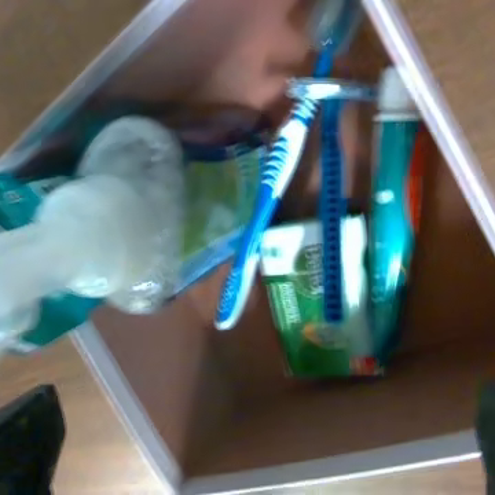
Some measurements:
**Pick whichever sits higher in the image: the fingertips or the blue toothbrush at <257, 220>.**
The blue toothbrush at <257, 220>

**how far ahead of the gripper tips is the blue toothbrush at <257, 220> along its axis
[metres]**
0.145

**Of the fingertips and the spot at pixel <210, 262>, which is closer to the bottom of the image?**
The fingertips

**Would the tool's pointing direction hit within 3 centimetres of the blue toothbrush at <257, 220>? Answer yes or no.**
Yes

